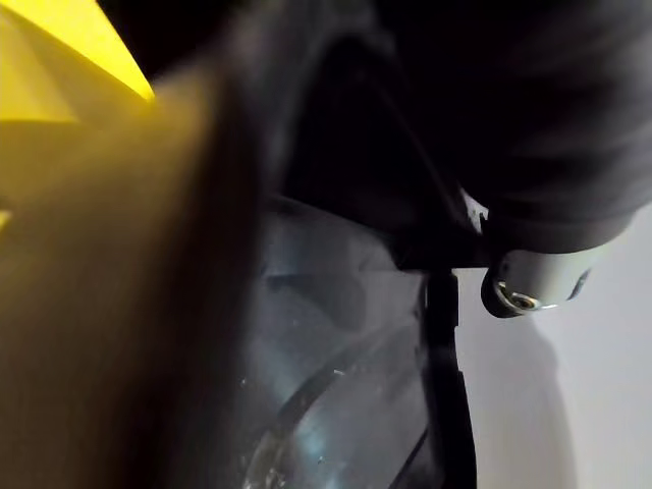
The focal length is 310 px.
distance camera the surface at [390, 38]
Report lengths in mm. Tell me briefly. 79 mm from the camera.
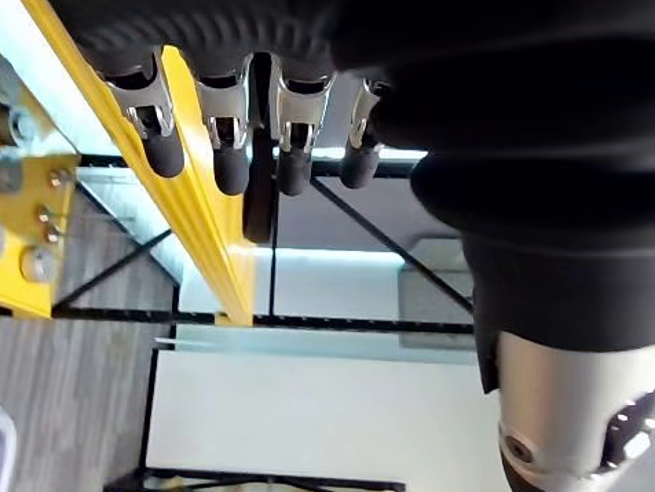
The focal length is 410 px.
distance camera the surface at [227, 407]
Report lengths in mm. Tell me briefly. 2309 mm from the camera.
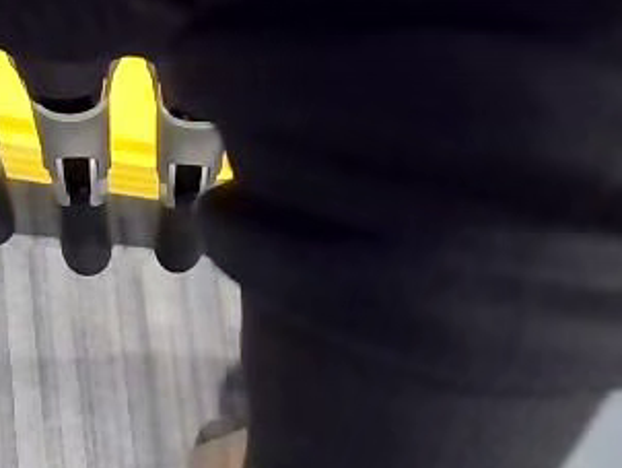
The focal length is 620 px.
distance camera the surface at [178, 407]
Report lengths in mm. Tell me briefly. 656 mm from the camera.
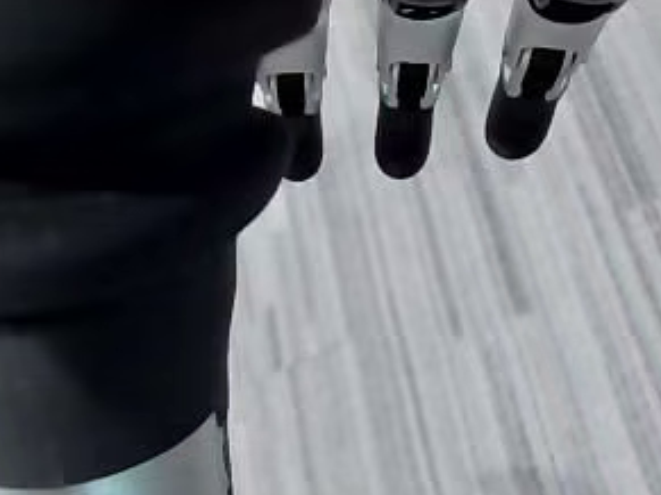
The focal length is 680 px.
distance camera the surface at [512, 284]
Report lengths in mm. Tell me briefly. 731 mm from the camera.
